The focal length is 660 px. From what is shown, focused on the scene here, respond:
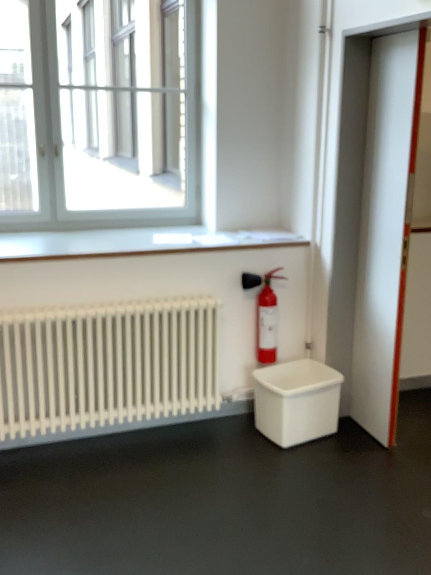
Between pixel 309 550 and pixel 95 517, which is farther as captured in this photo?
pixel 95 517

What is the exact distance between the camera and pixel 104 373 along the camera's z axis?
3.23 meters

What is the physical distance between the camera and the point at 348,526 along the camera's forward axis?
2677 mm

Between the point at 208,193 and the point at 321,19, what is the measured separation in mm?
1138

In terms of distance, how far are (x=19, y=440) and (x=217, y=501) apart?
1.02 meters

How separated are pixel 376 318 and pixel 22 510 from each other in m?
1.82

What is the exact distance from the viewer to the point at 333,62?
3198mm

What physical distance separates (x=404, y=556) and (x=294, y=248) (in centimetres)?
165

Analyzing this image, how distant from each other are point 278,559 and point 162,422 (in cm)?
110

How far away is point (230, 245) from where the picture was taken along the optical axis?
347cm

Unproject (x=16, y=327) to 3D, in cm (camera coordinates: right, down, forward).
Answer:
(-90, 18, 305)

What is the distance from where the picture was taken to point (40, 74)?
11.9 ft

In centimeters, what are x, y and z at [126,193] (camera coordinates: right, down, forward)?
(-54, -57, 405)

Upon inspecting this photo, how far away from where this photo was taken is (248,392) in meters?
3.56

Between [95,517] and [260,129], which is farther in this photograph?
[260,129]

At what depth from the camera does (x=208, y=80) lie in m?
3.72

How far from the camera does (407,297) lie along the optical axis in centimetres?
394

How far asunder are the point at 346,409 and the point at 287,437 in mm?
519

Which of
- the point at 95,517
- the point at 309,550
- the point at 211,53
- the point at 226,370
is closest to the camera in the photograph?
the point at 309,550

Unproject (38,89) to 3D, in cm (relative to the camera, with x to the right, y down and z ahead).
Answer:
(-97, -108, 362)

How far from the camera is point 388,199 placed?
306 centimetres

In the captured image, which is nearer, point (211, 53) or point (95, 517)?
point (95, 517)

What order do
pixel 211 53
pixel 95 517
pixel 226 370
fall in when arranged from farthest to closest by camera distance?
1. pixel 211 53
2. pixel 226 370
3. pixel 95 517
